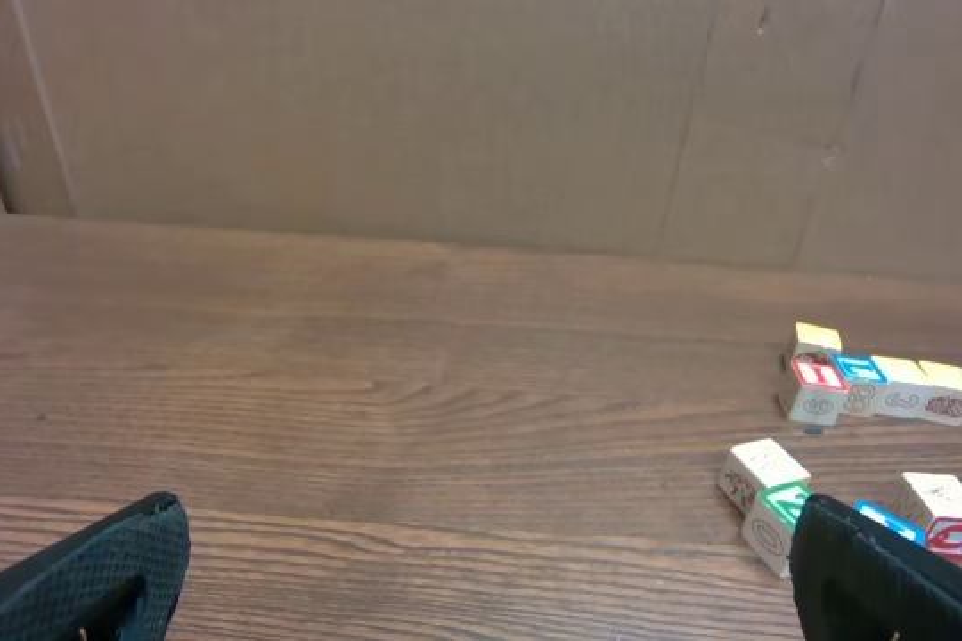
Which way should a wrist camera swing, right or left, to re-center its view from the cube at (936, 504) to the whitish block at (761, 465)? left
If a card slides sideways across the lens and the cube at (936, 504) is still visible after the whitish block at (761, 465) is hidden, which side did the card come from, left or right? left
